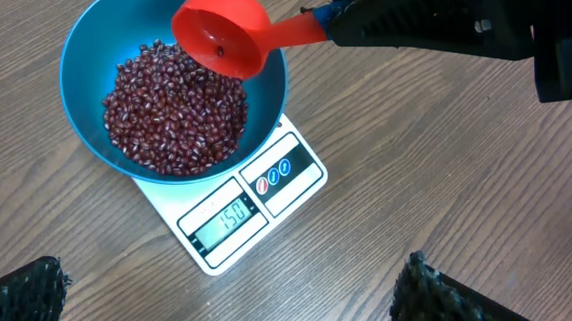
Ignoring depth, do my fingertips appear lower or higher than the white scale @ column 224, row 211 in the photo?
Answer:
lower
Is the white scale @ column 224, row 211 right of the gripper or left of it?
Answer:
left
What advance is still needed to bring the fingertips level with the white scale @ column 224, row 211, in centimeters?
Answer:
19.6 cm
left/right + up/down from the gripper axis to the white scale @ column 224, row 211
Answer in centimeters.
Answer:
left by 1.0 cm / down by 11.7 cm
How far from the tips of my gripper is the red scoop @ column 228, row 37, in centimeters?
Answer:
16.9 cm
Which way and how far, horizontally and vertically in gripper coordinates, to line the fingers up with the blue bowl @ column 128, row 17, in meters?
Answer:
left by 0.091 m / up by 0.045 m
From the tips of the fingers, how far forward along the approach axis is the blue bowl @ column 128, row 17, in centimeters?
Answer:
24.4 cm
